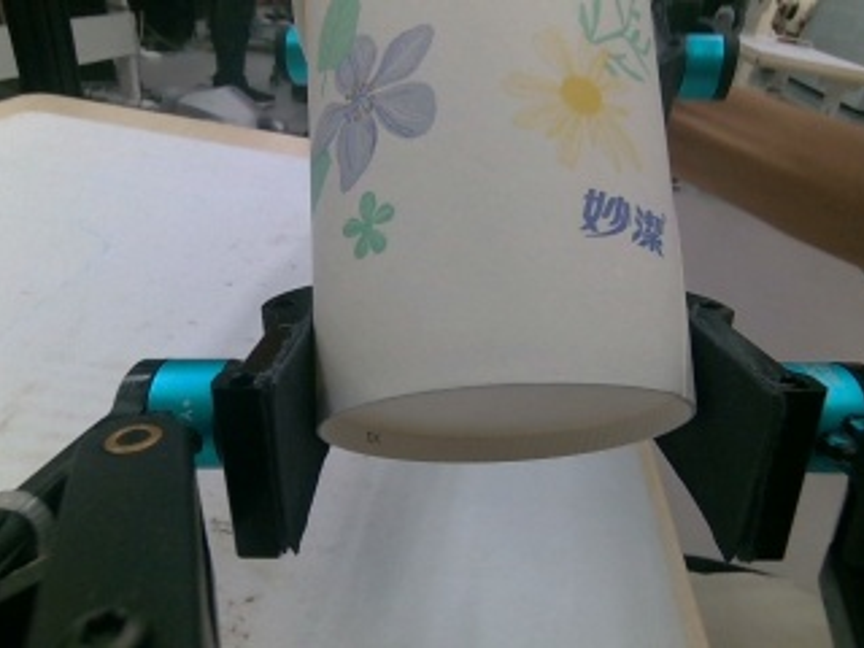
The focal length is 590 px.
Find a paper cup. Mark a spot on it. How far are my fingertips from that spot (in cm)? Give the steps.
Where the fingertips would meet: pixel (487, 362), depth ≈ 11.4 cm
Paper cup: pixel (503, 322), depth ≈ 6.2 cm
Ahead = object depth - fingertip depth = 6.2 - 11.4 = -5.2 cm
Right of the fingertips ≈ -0.3 cm
Down from the fingertips ≈ -0.8 cm
Total distance = √(ahead² + right² + down²) = √((-5.2)² + (-0.3)² + (-0.8)²) = 5.3 cm
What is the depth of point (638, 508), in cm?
24.1
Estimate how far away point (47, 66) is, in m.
1.117
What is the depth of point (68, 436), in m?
0.226
